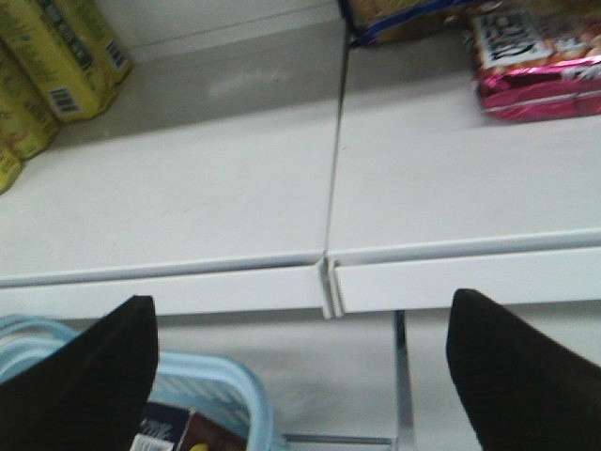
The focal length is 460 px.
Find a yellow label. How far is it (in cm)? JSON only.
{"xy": [57, 61], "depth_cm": 44.9}
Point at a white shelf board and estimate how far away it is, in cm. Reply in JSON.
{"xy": [201, 176], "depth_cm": 35.7}
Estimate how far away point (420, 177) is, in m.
0.280
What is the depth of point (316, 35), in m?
0.495
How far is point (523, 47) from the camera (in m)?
0.274
